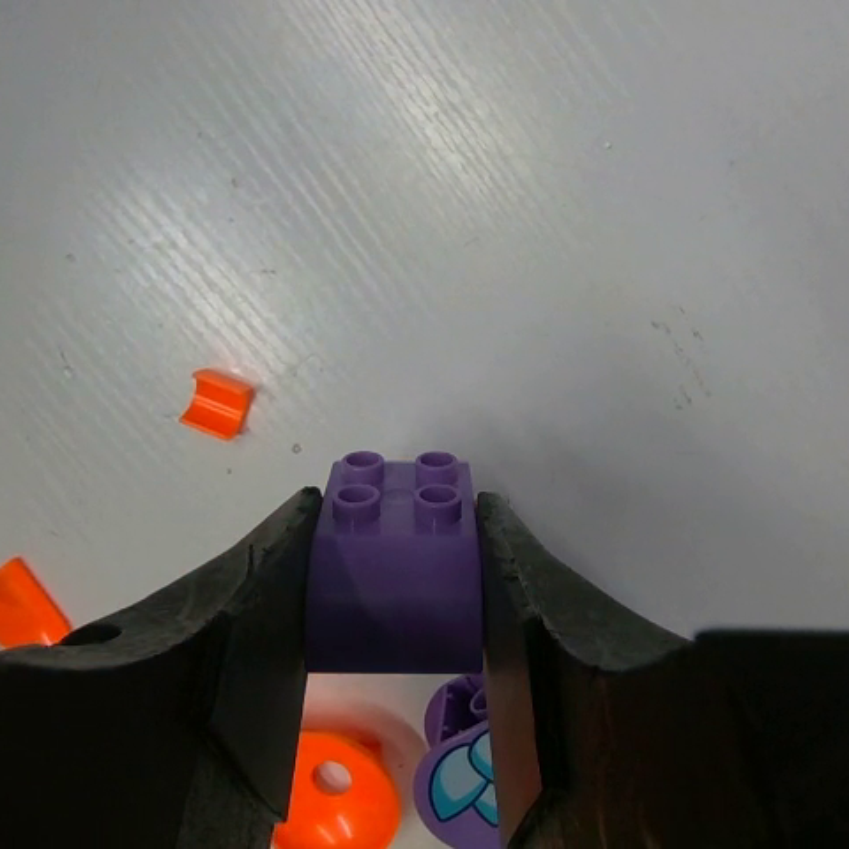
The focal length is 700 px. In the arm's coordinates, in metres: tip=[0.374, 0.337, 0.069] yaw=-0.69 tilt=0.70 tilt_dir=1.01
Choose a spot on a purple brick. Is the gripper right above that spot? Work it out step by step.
Purple brick: pixel (395, 558)
Where the gripper would land: (397, 507)
Error right in the picture: about 0.003 m
Error up in the picture: about -0.003 m
Picture right, in the arm's axes = (cos(yaw), sin(yaw)) = (cos(-0.69), sin(-0.69)) = (0.771, -0.637)
Picture up, in the arm's axes = (-sin(yaw), cos(yaw)) = (0.637, 0.771)
Move = error right * picture right + error up * picture up = 0.003 * (0.771, -0.637) + (-0.003) * (0.637, 0.771) = (0.000, -0.004) m
New position = tip + move = (0.374, 0.337) + (0.000, -0.004) = (0.374, 0.333) m
Length of the move = sqrt(0.000^2 + (-0.004)^2) = 0.004 m
Lined up (within 0.02 m)? 0.004 < 0.02, so yes
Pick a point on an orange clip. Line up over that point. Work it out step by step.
Orange clip: pixel (216, 400)
Where the gripper would land: (397, 507)
Error right in the picture: about -0.062 m
Error up in the picture: about 0.014 m
Picture right, in the arm's axes = (cos(yaw), sin(yaw)) = (cos(-0.69), sin(-0.69)) = (0.771, -0.637)
Picture up, in the arm's axes = (-sin(yaw), cos(yaw)) = (0.637, 0.771)
Move = error right * picture right + error up * picture up = -0.062 * (0.771, -0.637) + 0.014 * (0.637, 0.771) = (-0.039, 0.050) m
New position = tip + move = (0.374, 0.337) + (-0.039, 0.050) = (0.335, 0.387) m
Length of the move = sqrt((-0.039)^2 + 0.050^2) = 0.063 m
Lined up to begin with (within 0.02 m)? 0.063 >= 0.02, so no
